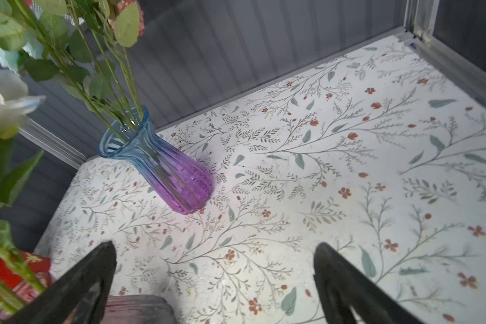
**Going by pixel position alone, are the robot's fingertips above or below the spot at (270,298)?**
In the image, the robot's fingertips are above the spot at (270,298).

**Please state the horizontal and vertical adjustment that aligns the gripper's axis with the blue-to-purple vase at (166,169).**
It's 8.0 centimeters left and 11.9 centimeters down.

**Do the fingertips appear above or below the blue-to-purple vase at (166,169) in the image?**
The fingertips appear below the blue-to-purple vase at (166,169) in the image.

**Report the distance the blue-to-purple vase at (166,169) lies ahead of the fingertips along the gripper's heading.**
That'd be 23.7 centimeters.

